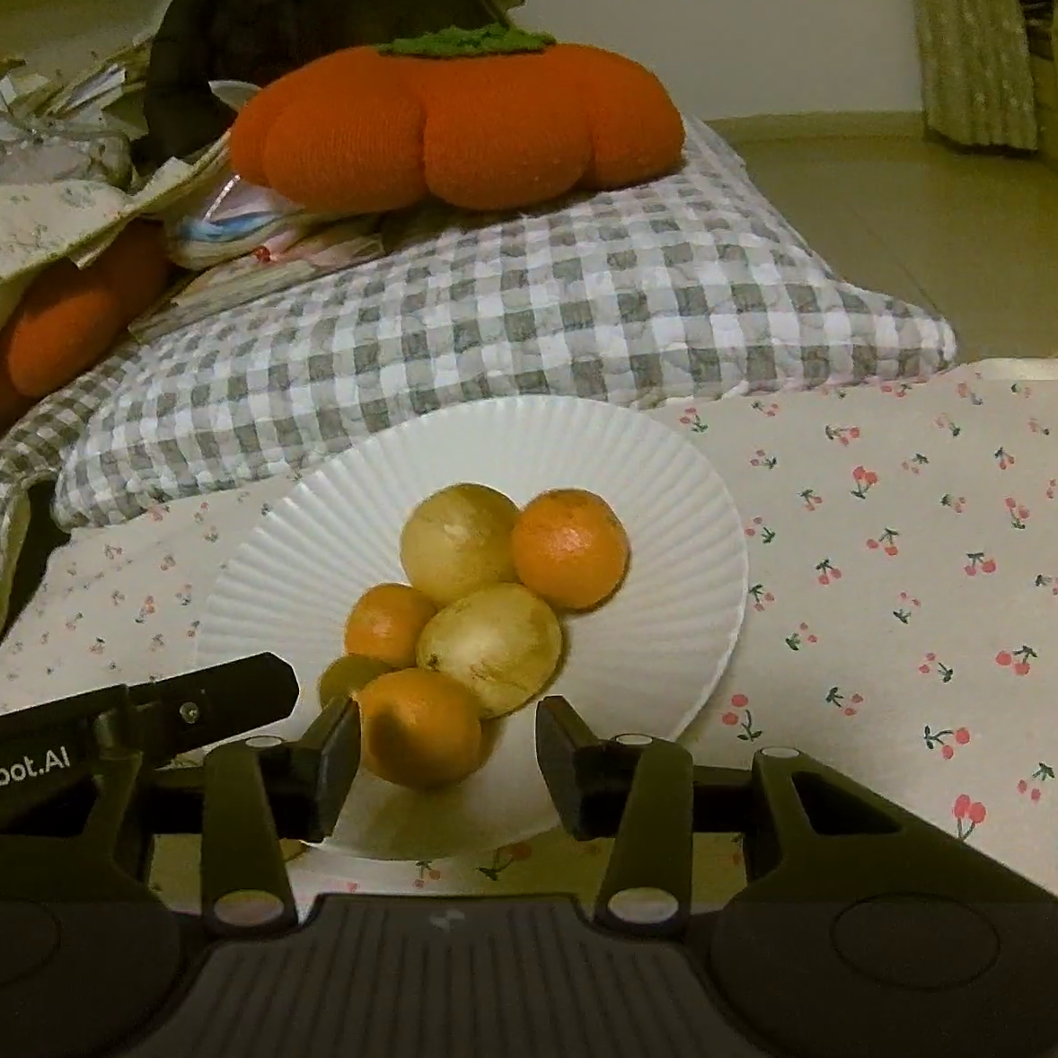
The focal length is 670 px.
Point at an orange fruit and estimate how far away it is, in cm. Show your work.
Position in the image: (567, 541)
Edge pixels: (522, 512), (620, 582)
Size in the image = √((620 - 522)² + (582 - 512)²) = 120 px
Real size ≈ 4.2 cm
Depth = focal length · real size / size in the image = 670 · 4.2 / 120 = 23.4 cm
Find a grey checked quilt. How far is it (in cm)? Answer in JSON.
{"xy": [676, 285], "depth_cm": 31.9}
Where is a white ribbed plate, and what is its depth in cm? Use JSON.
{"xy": [647, 658], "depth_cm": 20.8}
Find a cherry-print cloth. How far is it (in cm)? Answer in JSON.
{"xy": [956, 621], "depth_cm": 19.6}
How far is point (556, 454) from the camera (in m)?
0.289
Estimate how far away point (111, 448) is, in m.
0.437
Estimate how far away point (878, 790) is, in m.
0.173
